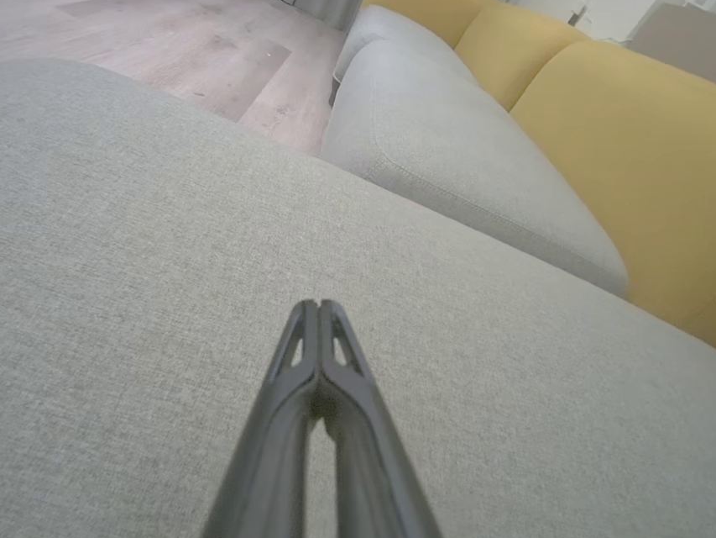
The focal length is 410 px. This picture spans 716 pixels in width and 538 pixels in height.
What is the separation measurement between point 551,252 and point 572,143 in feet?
2.105

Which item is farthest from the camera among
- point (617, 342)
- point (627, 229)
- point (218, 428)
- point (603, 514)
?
point (627, 229)

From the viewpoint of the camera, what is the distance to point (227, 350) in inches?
7.66

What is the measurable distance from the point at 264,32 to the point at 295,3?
136.4cm

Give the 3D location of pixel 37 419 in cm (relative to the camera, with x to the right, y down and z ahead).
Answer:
(-12.0, 5.7, 13.8)

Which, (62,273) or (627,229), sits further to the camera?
(627,229)

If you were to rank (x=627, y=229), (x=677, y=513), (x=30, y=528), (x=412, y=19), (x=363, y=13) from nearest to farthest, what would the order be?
(x=30, y=528) < (x=677, y=513) < (x=627, y=229) < (x=363, y=13) < (x=412, y=19)

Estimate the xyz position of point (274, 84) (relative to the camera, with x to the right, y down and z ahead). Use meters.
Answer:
(-0.350, -0.769, 1.689)

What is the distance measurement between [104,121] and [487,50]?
213.9cm

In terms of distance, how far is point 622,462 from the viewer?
0.896ft

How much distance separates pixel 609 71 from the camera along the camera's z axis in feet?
3.918

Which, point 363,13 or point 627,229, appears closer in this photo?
point 627,229

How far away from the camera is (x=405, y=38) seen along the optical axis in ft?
5.689

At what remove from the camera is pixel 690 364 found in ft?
1.520

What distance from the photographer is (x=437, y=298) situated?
1.016 feet

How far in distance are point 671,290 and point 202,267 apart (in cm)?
84.0

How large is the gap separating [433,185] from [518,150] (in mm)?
419

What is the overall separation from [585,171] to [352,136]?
2.210 feet

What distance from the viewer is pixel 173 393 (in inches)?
6.64

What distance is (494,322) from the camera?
323 millimetres

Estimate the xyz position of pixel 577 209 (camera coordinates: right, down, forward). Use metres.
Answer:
(0.439, -0.119, 0.866)

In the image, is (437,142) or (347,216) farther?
(437,142)

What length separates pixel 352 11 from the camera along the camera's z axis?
10.950 feet
